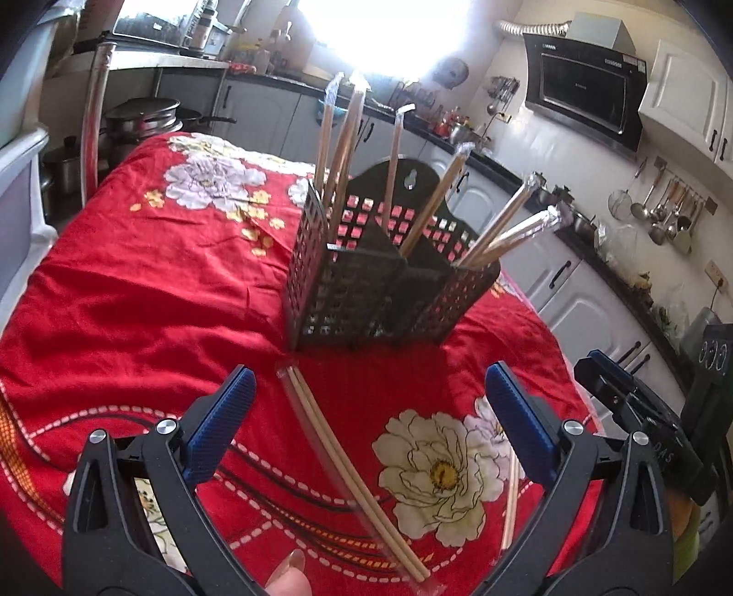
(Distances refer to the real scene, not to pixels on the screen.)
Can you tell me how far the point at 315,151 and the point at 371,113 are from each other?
382 millimetres

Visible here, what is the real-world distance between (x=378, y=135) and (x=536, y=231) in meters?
1.497

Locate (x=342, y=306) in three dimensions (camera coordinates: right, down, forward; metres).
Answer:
(-0.017, 0.011, 0.213)

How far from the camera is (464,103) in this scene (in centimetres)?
185.1

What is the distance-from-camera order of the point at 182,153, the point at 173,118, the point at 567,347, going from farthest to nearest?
the point at 567,347 > the point at 173,118 > the point at 182,153

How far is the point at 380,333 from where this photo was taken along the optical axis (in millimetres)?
255

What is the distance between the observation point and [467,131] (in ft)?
4.835

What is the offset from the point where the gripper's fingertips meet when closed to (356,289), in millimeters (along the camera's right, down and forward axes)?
(-7, -37, 73)

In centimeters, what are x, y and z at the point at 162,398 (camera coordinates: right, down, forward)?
(-13.6, 7.1, 14.3)

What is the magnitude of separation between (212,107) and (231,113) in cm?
11.4

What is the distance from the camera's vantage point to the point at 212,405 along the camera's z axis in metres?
0.078

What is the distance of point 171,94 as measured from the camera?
0.886 metres

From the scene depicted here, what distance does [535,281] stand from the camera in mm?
937

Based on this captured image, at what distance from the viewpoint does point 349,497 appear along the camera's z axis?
5.91 inches

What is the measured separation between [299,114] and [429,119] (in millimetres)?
1092

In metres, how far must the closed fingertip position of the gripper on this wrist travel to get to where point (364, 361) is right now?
0.116

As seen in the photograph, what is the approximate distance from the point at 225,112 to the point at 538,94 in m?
1.866

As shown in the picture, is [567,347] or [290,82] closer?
[567,347]

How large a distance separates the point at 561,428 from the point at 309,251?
0.576 feet

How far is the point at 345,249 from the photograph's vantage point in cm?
17.3

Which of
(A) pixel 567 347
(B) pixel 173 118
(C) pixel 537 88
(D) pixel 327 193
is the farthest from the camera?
(C) pixel 537 88

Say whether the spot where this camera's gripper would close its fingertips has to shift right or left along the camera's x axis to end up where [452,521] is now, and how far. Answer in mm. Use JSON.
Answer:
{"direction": "right", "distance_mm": 66}

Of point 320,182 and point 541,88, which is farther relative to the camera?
point 541,88

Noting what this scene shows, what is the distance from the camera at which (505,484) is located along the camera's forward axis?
0.627 ft

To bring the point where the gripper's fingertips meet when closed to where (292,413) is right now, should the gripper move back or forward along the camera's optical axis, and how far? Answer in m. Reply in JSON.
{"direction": "forward", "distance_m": 0.051}

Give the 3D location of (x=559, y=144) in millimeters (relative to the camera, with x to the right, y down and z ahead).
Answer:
(1184, -904, 1245)

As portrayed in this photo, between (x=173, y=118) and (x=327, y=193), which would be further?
(x=173, y=118)
